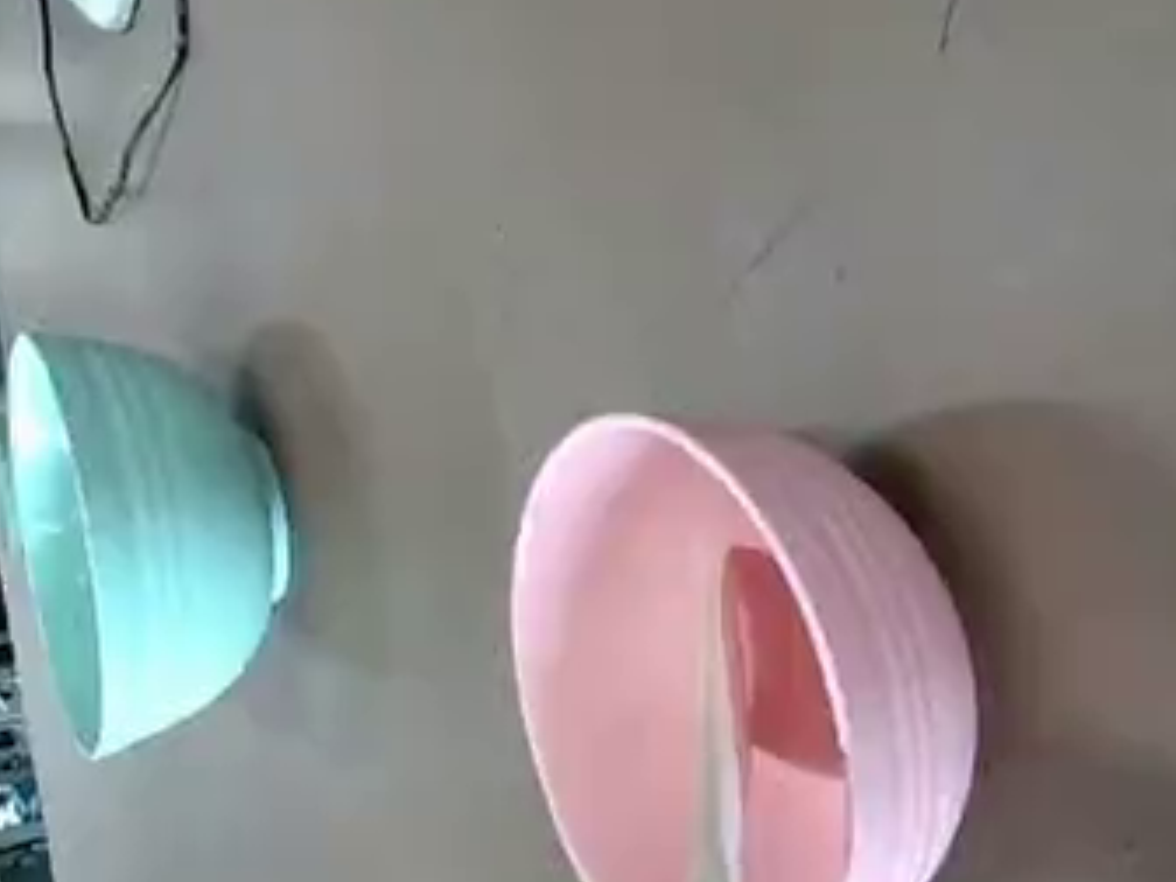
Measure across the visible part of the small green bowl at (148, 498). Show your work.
Real size ≈ 16.6 cm
Edges: (109, 343), (197, 707)
Size in pixels = √((197 − 109)² + (707 − 343)²) = 374 px
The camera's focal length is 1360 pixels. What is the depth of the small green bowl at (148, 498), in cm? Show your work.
Depth = focal length × real size ÷ size in pixels = 1360 × 16.6 ÷ 374 = 60.4 cm
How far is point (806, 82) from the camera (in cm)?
28.8
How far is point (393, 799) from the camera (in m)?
0.576
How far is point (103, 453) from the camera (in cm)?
55.2
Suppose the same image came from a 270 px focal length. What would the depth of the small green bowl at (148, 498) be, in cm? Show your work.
Depth = focal length × real size ÷ size in pixels = 270 × 16.6 ÷ 374 = 12.0 cm
